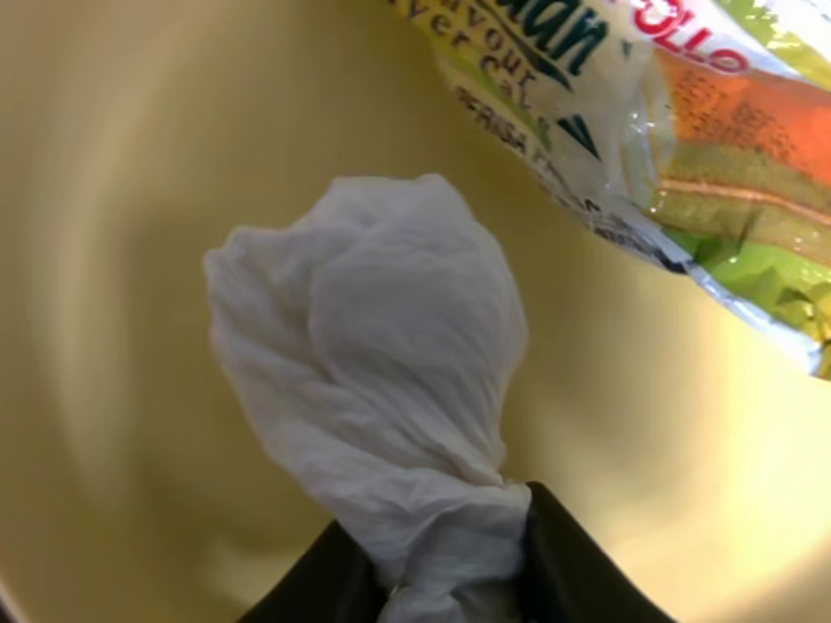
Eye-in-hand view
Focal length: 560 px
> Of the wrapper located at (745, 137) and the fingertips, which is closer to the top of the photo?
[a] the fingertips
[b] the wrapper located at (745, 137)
b
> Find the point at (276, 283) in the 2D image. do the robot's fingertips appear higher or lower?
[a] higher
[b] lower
b
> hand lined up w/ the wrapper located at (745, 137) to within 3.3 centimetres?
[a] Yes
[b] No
b
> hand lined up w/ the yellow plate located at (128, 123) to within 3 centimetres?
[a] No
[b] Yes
a
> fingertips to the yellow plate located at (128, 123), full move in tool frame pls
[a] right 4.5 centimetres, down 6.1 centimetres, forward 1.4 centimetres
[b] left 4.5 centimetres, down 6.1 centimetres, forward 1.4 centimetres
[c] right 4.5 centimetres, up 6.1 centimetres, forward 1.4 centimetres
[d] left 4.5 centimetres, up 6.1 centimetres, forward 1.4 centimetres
d
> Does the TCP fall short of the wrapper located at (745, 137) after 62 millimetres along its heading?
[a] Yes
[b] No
b
